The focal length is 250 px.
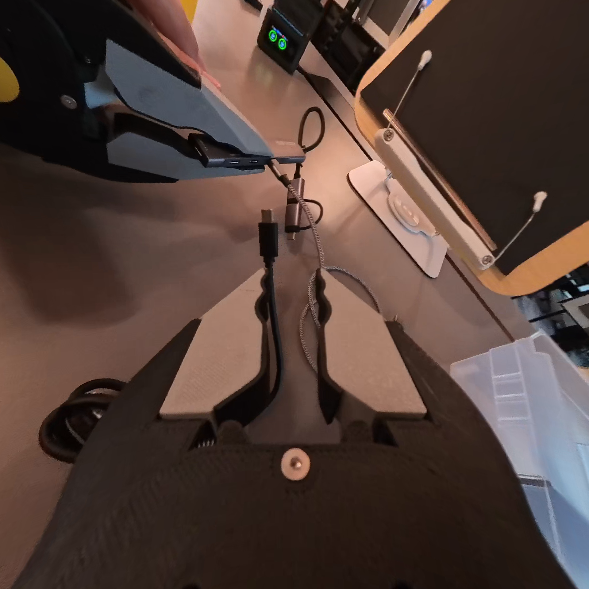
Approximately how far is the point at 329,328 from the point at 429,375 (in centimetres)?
3.5

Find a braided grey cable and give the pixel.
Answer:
(313, 232)

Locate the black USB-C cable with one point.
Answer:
[275,318]

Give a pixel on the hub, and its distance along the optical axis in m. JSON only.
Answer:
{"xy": [236, 162], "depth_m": 0.171}

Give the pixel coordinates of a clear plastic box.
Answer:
(525, 398)

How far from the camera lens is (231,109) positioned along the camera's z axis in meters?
0.150

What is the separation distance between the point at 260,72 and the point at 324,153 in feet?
0.530

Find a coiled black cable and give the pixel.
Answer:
(73,414)

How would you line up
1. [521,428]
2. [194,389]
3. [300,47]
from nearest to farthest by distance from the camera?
[194,389] < [521,428] < [300,47]

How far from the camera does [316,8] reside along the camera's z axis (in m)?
0.415

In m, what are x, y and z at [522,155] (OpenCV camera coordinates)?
(0.260, -0.158, 0.281)

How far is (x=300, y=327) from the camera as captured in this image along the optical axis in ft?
0.708

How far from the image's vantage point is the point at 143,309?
15.9 centimetres

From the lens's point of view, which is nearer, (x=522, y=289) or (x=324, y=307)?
(x=324, y=307)

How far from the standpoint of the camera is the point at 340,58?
5.834 feet

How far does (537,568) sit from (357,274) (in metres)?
0.272

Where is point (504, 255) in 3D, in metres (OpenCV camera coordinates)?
(0.259, -0.048, 0.305)

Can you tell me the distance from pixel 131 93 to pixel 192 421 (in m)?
0.161

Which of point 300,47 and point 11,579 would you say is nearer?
point 11,579

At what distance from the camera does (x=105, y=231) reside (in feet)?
0.547

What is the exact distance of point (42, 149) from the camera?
13.7 cm

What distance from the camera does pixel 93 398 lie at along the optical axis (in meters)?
0.114
